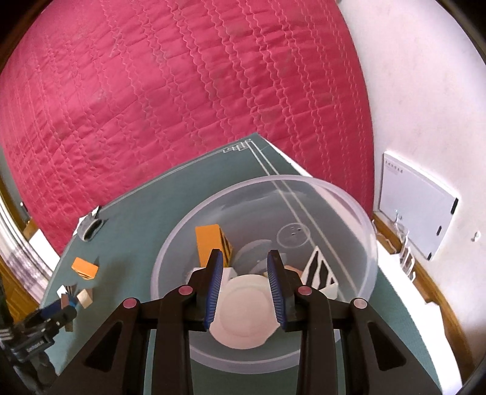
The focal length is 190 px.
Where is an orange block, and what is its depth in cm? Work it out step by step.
Pixel: (210, 236)
Edge pixels: (197, 248), (230, 244)
Size in pixels = √((230 − 197)² + (248 − 244)²) = 33 px
True size ≈ 3.7 cm
Depth = focal length × true size / size in pixels = 190 × 3.7 / 33 = 21.3 cm
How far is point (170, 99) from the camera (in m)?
0.460
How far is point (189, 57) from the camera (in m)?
0.400
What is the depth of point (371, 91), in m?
0.506
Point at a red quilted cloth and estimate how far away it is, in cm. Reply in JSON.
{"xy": [114, 92], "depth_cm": 39.8}
